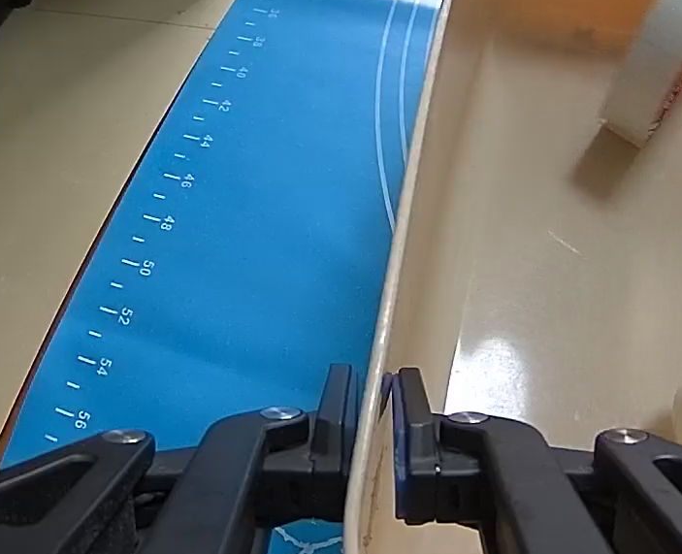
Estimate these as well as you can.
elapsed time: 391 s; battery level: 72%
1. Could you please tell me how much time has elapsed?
The elapsed time is 391 s.
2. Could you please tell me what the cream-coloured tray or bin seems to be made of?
It seems to be made of smooth, glossy plastic.
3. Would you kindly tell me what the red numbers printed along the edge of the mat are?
The numbers along the mat's edge are actually white rather than red, and they include 46, 48 and 50.
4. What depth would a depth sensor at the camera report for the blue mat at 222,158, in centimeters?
27.1 cm
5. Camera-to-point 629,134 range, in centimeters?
26.1 cm
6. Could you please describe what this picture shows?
A black two-fingered gripper is positioned around the rim of a cream-coloured tray, which sits beside a blue surface printed with white lines and numbers.
